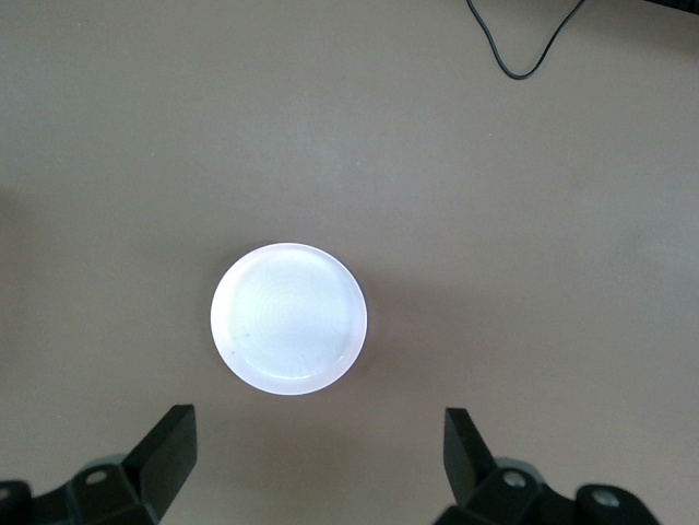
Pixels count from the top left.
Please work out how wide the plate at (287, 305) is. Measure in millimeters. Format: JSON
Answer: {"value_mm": 185}
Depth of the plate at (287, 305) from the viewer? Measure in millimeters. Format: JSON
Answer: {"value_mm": 512}
